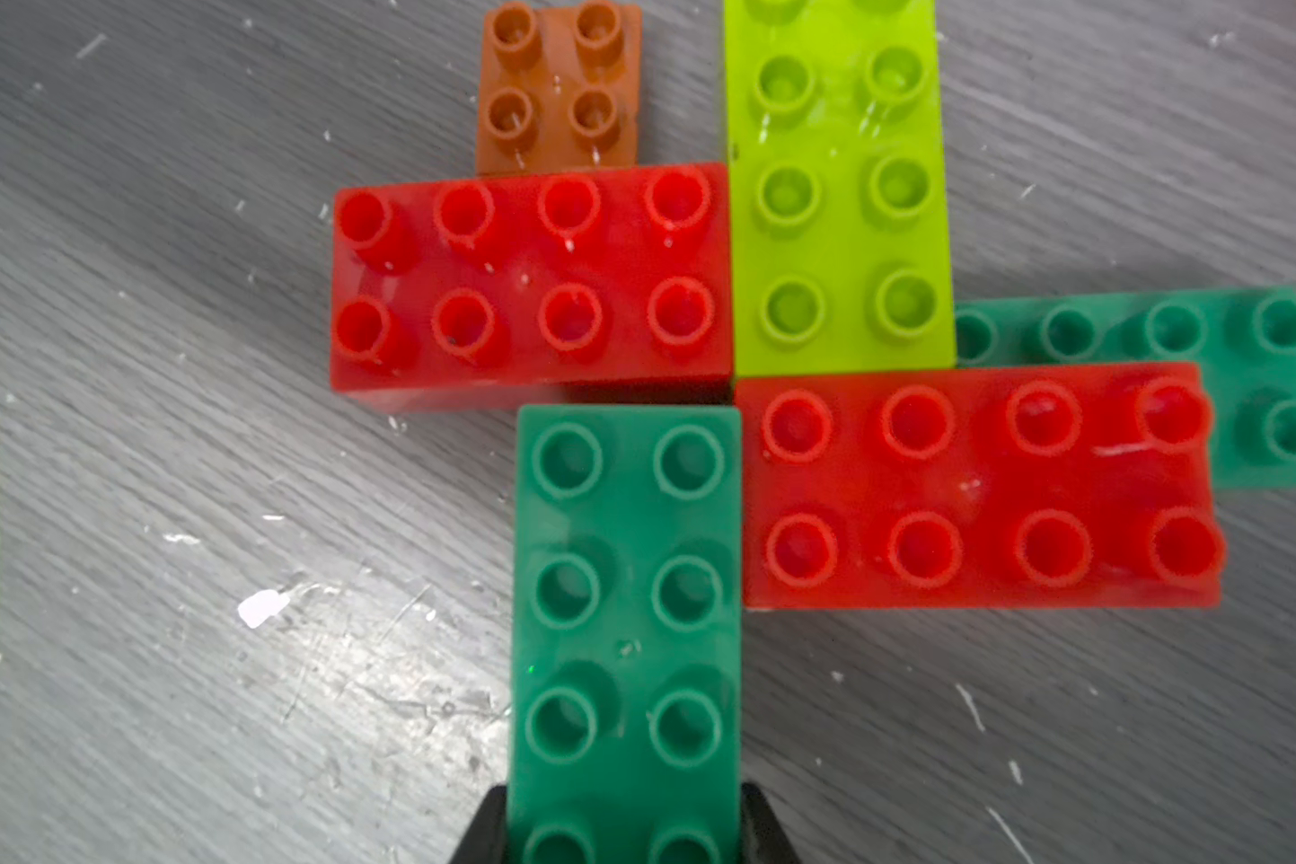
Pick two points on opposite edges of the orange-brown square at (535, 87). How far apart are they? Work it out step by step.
Real span ≈ 3.1 cm
Endpoints: (479, 87), (639, 87)
Apparent span = 639 - 479 = 160 px
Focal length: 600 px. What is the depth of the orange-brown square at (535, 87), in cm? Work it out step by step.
Depth = focal length · real span / apparent span = 600 · 3.1 / 160 = 11.6 cm
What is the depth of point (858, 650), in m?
0.12
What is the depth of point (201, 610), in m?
0.14
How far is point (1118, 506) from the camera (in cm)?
8.2
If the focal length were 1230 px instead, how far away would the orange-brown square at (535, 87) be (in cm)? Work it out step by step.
Depth = focal length · real span / apparent span = 1230 · 3.1 / 160 = 23.8 cm
